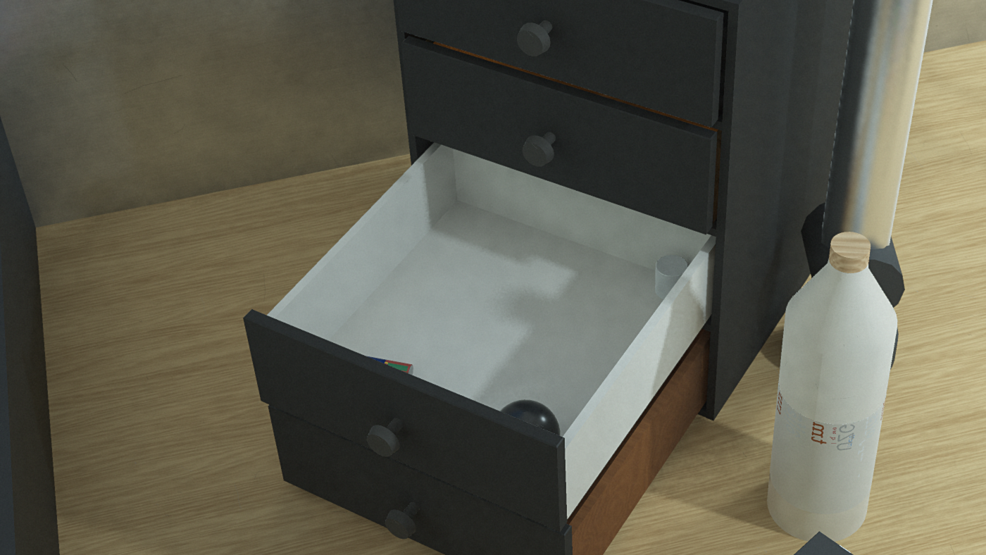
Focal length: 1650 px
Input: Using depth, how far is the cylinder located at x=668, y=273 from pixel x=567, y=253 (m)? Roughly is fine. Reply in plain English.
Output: It's about 0.1 metres.
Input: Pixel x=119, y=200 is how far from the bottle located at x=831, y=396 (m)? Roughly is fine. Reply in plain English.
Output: I'd say 0.9 metres.
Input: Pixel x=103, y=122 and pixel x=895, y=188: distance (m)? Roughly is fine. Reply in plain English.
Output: Just about 0.8 metres.
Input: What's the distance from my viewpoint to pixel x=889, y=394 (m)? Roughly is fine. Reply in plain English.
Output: That's 1.6 metres.
